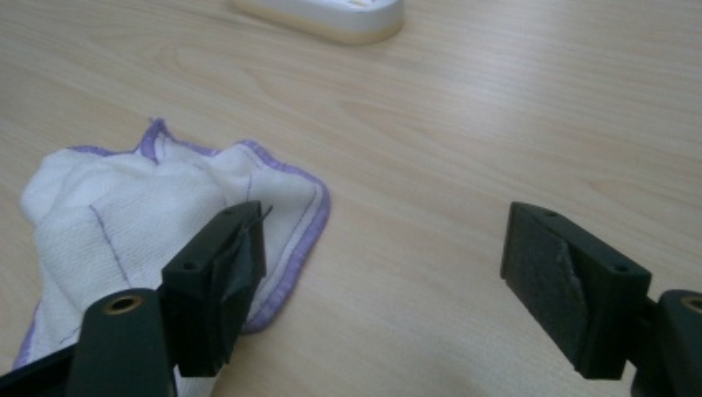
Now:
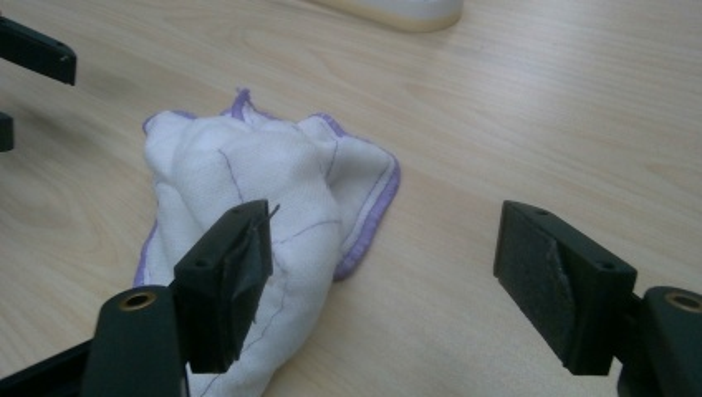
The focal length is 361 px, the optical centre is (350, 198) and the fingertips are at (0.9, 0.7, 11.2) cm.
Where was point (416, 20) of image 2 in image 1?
[356, 32]
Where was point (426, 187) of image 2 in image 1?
[357, 218]
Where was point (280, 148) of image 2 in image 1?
[170, 195]
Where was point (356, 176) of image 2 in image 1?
[279, 210]
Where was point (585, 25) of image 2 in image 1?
[528, 32]
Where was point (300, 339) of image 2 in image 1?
out of view
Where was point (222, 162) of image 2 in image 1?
[92, 221]
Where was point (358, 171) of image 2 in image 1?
[279, 205]
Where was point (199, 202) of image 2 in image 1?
[63, 270]
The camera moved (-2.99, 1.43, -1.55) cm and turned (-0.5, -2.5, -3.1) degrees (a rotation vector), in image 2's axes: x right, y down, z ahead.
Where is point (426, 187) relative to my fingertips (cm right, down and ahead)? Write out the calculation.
In image 1: (357, 218)
Lens distortion: small
Without the rotation = (357, 218) rotated by (0.5, 2.5, 3.1) degrees = (372, 216)
Parallax in x = 372 - 426 = -54 px
Pixels from centre = 372 - 350 = 22 px
Depth = (focal length * move right - pixels from centre * move ahead) / parallax = (361 * (-2.99) - 22 * (-1.55)) / (-54) = (-1079.39 - (-34.1)) / (-54) = -1045.29 / (-54) = 19.4 cm
Right of the camera = (x - centre x) * depth / focal length = (426 - 350) * 19.4 / 361 = 4.1 cm
Down from the camera = (y - centre y) * depth / focal length = (187 - 198) * 19.4 / 361 = -0.6 cm
From the fingertips = (right, down, depth) - fingertips = (4.1, -0.6, 19.4) - (0.9, 0.7, 11.2) = (3.2, -1.3, 8.2) cm
Between the fingers? no
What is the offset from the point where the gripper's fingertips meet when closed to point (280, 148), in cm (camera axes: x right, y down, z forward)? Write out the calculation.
In image 1: (170, 195)
Lens distortion: small
Without the rotation = (170, 195) rotated by (0.5, 2.5, 3.1) degrees = (190, 183)
Parallax in x = 190 - 280 = -90 px
Pixels from centre = 190 - 350 = -160 px
Depth = (focal length * move right - pixels from centre * move ahead) / parallax = (361 * (-2.99) - (-160) * (-1.55)) / (-90) = (-1079.39 - 248) / (-90) = -1327.39 / (-90) = 14.7 cm
Right of the camera = (x - centre x) * depth / focal length = (280 - 350) * 14.7 / 361 = -2.9 cm
Down from the camera = (y - centre y) * depth / focal length = (148 - 198) * 14.7 / 361 = -2.0 cm
From the fingertips = (right, down, depth) - fingertips = (-2.9, -2.0, 14.7) - (0.9, 0.7, 11.2) = (-3.8, -2.7, 3.5) cm
Between the fingers? no
